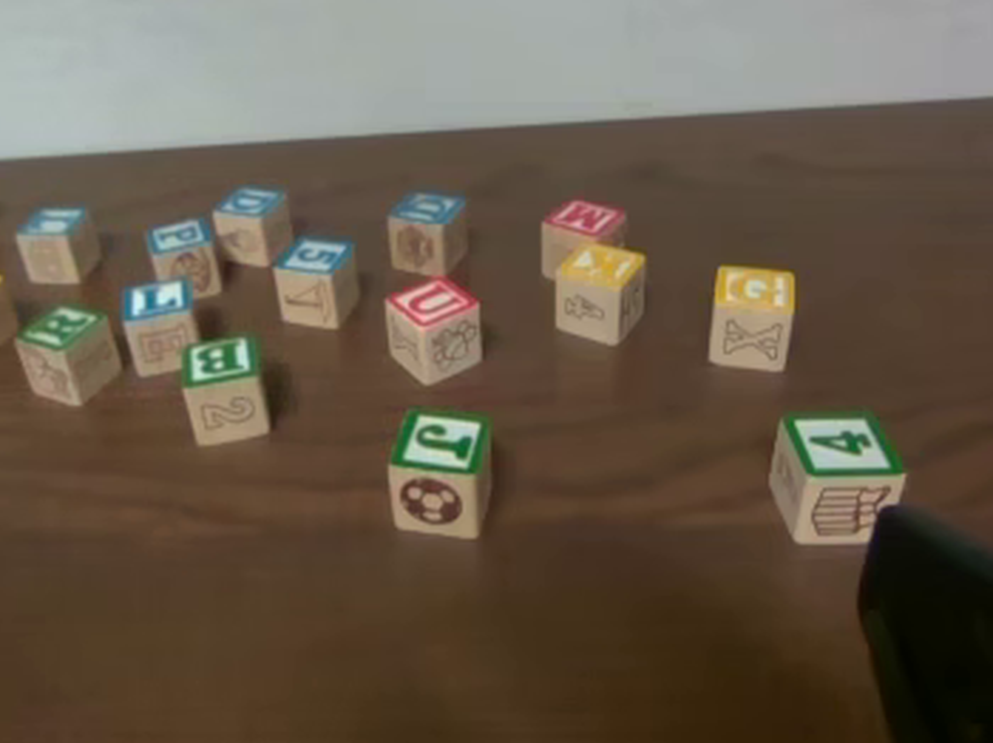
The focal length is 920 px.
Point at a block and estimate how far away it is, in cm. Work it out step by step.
Position in the image: (838, 466)
Endpoints: (770, 477), (903, 477)
Span in the image = 903 − 770 = 133 px
Real span ≈ 4.1 cm
Depth = focal length × real span ÷ span in the image = 920 × 4.1 ÷ 133 = 28.4 cm
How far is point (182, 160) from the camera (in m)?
0.623
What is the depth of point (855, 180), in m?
0.508
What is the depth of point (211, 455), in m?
0.366
